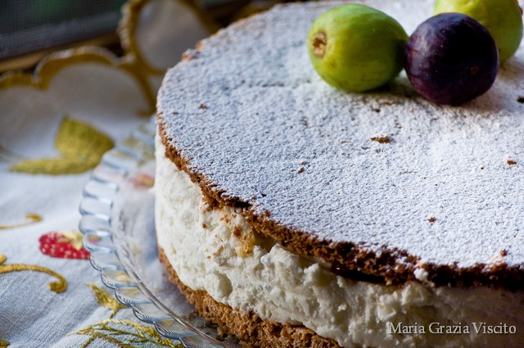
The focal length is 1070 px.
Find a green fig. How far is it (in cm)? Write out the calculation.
Position in the image: (356, 47)
Edge pixels: (308, 40), (404, 54)
Span in the image = sqrt((404 - 308)^2 + (54 - 40)^2) = 97 px
Actual span: about 4.8 cm
Depth = focal length * actual span / span in the image = 1070 * 4.8 / 97 = 52.9 cm
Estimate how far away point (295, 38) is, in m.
0.61
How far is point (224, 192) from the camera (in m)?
0.47
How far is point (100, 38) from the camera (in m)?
0.78
